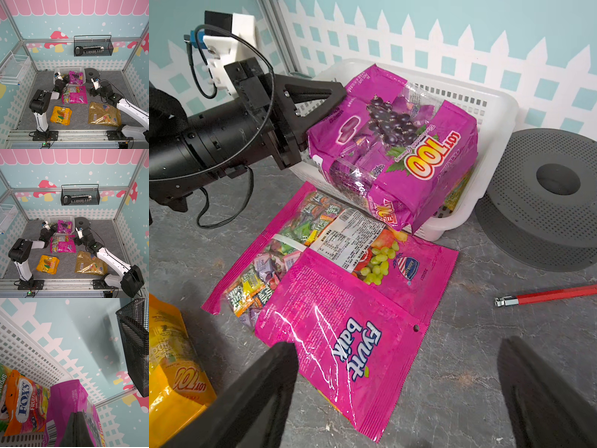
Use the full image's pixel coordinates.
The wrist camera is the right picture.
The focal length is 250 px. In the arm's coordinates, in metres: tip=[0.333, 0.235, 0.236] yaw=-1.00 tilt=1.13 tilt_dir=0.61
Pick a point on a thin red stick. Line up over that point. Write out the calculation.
Thin red stick: at (564, 292)
Where the gripper would land: (410, 405)
Error right in the image ≈ 0.197 m
Error up in the image ≈ 0.111 m
Image right, in the arm's axes = (cos(yaw), sin(yaw)) = (cos(-1.00), sin(-1.00)) = (0.540, -0.841)
Image up, in the arm's axes = (-sin(yaw), cos(yaw)) = (0.841, 0.540)
Move = error right × image right + error up × image up = 0.197 × (0.540, -0.841) + 0.111 × (0.841, 0.540) = (0.200, -0.106) m
Goal = tip + move = (0.333, 0.235) + (0.200, -0.106) = (0.533, 0.129) m
Distance to move = √(0.200² + (-0.106)²) = 0.226 m
Lined up already (within 0.02 m)? 0.226 ≥ 0.02, so no
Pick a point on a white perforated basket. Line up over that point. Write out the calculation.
White perforated basket: at (494, 116)
Where the gripper would land: (410, 405)
Error right in the image ≈ 0.148 m
Error up in the image ≈ 0.362 m
Image right, in the arm's axes = (cos(yaw), sin(yaw)) = (cos(-1.00), sin(-1.00)) = (0.540, -0.841)
Image up, in the arm's axes = (-sin(yaw), cos(yaw)) = (0.841, 0.540)
Move = error right × image right + error up × image up = 0.148 × (0.540, -0.841) + 0.362 × (0.841, 0.540) = (0.384, 0.071) m
Goal = tip + move = (0.333, 0.235) + (0.384, 0.071) = (0.717, 0.306) m
Distance to move = √(0.384² + 0.071²) = 0.391 m
Lined up already (within 0.02 m)? 0.391 ≥ 0.02, so no
